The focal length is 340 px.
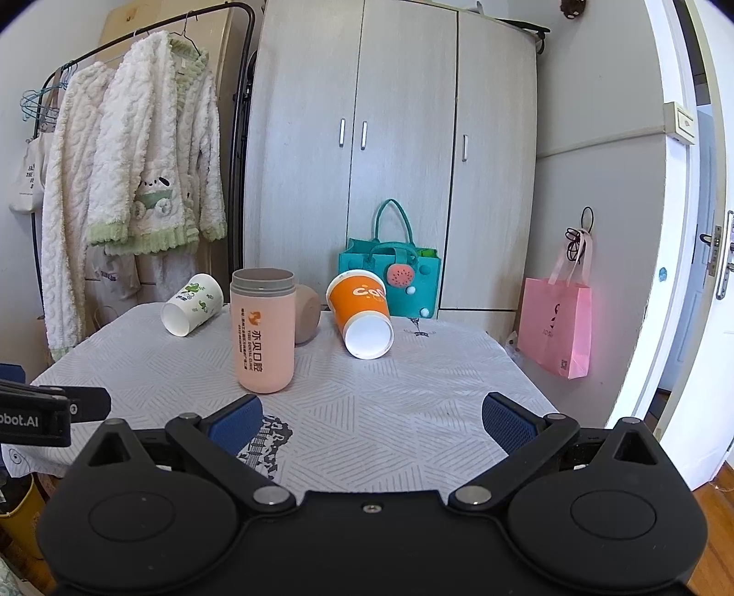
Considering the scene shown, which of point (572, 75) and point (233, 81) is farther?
point (233, 81)

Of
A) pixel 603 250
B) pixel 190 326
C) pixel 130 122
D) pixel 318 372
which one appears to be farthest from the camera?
pixel 603 250

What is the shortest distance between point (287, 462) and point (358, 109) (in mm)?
1096

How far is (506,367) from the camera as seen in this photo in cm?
42.3

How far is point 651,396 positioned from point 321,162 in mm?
1226

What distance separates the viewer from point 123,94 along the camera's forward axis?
51.2 cm

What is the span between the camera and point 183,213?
0.77 metres

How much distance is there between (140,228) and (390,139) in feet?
2.67

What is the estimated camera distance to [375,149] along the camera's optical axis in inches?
40.71

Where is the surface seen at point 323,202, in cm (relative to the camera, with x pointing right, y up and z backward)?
(-15.4, 38.6, -107.3)

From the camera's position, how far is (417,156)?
3.468 ft

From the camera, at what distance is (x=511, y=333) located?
4.386 feet

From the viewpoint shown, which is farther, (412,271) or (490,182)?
(490,182)

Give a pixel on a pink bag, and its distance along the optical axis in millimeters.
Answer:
(555, 328), 915 millimeters

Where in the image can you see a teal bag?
[390,279]

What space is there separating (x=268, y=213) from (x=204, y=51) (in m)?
0.62

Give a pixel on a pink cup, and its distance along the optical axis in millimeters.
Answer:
[264,330], 287 millimeters

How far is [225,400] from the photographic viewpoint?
297 millimetres

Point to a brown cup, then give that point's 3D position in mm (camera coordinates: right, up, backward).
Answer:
(306, 314), at (-78, 6, -415)

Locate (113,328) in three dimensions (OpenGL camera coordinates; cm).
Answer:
(-38.5, -1.2, -41.0)

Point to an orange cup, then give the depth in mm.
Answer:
(364,314), 397 mm

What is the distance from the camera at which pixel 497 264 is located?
122.8 centimetres
